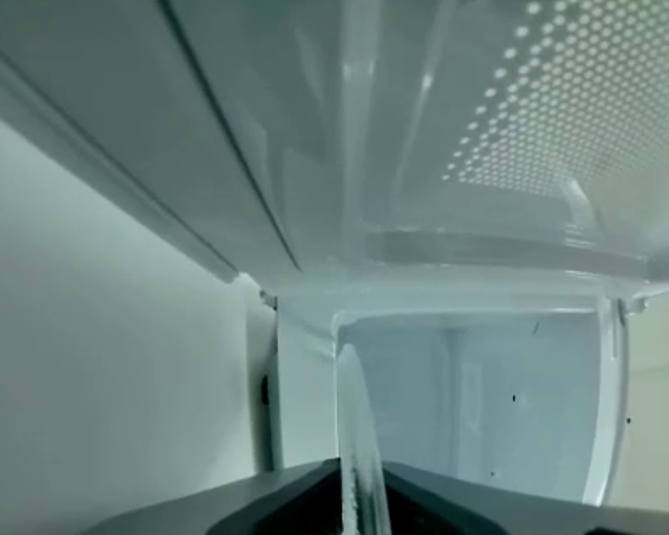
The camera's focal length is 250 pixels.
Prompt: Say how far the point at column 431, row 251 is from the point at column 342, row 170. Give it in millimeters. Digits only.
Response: 44

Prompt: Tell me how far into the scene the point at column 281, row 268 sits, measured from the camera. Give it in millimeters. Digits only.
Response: 89

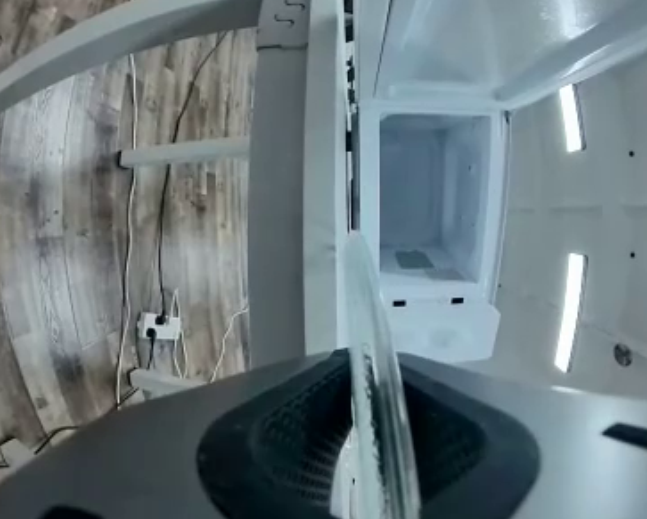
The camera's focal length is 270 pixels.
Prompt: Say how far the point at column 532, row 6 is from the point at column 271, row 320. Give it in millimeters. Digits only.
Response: 297

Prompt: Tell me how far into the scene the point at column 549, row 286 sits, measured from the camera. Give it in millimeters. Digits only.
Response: 3110

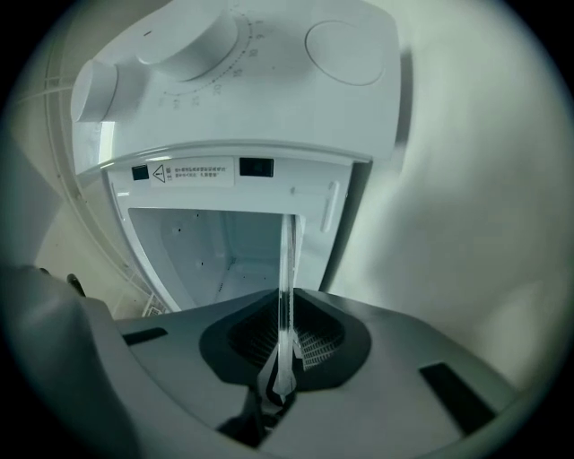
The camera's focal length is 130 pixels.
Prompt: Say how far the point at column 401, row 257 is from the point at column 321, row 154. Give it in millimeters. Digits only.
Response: 77

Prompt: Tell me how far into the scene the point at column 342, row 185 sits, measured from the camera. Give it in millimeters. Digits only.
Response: 90

